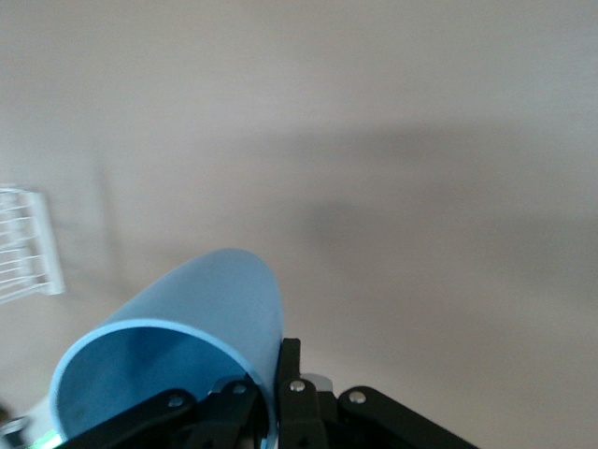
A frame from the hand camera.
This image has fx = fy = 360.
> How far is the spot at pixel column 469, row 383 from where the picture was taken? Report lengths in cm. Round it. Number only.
38
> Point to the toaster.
no toaster in this image
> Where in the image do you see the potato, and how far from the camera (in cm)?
potato not visible
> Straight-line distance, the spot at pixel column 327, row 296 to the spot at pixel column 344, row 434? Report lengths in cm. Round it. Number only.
34
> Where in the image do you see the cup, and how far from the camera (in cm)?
column 187, row 323, 12 cm
